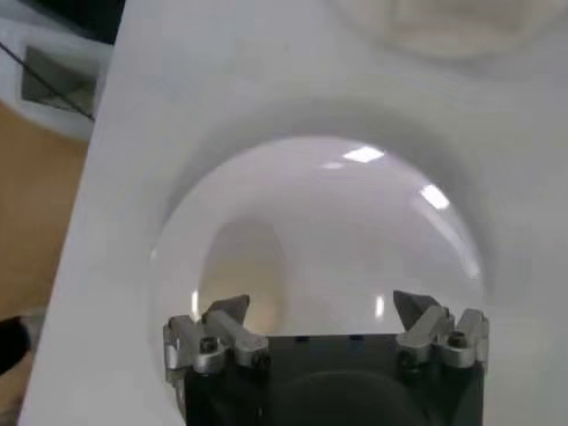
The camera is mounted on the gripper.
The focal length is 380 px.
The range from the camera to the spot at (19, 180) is 45.7 inches.
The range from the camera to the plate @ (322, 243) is 14.4 inches.
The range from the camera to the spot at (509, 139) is 14.3 inches.
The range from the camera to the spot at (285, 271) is 14.5 inches.
